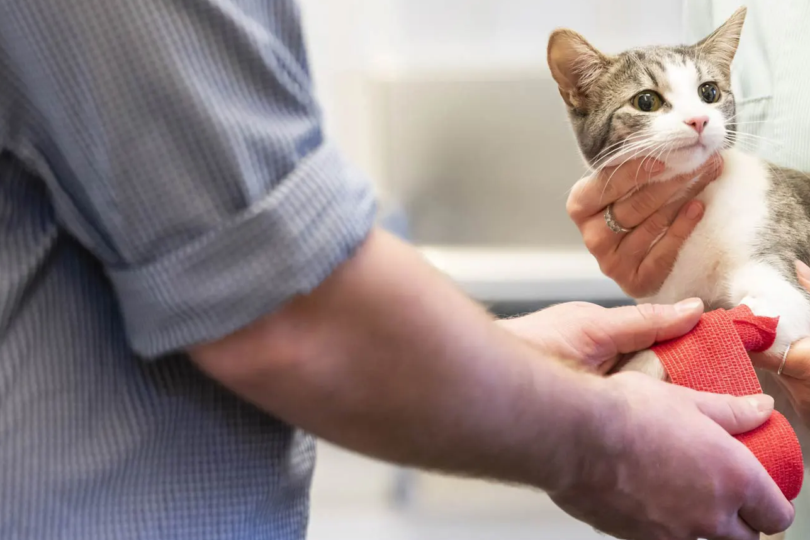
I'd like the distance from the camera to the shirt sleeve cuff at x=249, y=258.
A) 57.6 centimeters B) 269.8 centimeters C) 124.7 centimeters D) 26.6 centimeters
A
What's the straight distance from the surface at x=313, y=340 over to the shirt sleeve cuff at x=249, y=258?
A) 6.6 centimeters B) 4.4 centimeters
A
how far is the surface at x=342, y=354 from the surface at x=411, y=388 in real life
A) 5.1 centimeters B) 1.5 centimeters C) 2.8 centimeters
A
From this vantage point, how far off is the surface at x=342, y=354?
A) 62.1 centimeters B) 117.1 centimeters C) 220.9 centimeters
A
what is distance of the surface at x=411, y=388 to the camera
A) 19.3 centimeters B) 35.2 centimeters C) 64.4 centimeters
C
